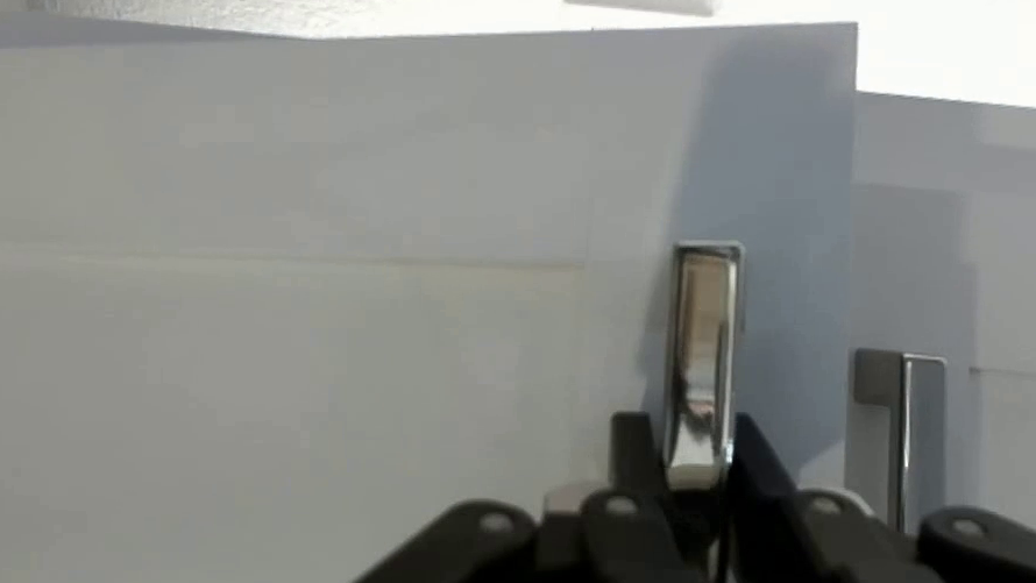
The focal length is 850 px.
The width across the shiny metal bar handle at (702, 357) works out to 1.1 cm.
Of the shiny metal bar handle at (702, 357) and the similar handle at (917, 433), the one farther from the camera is the similar handle.
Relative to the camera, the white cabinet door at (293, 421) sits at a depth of 25.6 cm.
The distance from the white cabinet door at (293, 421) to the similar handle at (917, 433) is 18.6 cm.
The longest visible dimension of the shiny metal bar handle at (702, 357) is 4.3 cm.
